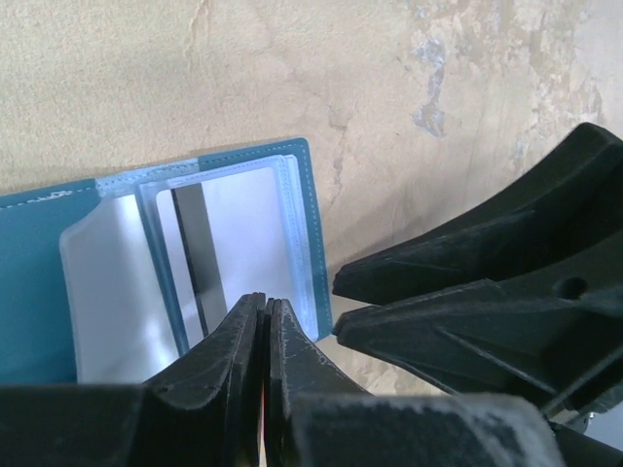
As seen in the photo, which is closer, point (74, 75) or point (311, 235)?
point (74, 75)

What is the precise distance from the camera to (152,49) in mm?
154

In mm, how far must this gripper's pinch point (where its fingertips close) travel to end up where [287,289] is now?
49

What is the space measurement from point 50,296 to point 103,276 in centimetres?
1.8

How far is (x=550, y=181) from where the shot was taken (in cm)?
17.1

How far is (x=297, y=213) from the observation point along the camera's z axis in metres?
0.195

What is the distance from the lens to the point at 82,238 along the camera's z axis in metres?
0.138

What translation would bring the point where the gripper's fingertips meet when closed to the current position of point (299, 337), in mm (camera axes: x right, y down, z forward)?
(13, 0, -45)

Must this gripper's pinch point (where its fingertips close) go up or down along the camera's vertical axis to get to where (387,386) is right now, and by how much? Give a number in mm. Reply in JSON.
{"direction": "down", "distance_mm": 71}

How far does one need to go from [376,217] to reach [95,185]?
0.150 metres

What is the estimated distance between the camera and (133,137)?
0.153m

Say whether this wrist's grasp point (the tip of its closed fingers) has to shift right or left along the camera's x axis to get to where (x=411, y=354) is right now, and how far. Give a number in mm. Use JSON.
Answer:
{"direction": "right", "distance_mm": 56}

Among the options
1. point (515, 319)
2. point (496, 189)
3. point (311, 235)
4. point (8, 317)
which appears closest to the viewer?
point (8, 317)

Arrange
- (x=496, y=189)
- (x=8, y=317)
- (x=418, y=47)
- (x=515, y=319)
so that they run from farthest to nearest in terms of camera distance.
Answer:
(x=496, y=189), (x=418, y=47), (x=515, y=319), (x=8, y=317)

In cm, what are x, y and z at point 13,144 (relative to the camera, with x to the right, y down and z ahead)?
(-9.7, -2.9, 13.0)

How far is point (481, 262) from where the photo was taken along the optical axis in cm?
18.6

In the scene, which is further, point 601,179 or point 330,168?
point 330,168

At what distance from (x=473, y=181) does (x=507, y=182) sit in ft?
0.157

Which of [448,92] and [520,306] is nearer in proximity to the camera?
[520,306]

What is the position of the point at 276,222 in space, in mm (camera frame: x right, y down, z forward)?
(-16, -5, 188)

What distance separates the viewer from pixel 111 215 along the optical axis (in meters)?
0.143

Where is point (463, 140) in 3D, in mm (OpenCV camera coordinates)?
(102, -62, 286)

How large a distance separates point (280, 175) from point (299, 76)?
0.163 ft

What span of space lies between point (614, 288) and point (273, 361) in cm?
10.9

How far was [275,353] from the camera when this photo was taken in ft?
0.300

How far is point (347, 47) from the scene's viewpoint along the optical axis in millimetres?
213

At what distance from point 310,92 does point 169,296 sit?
11.5 cm
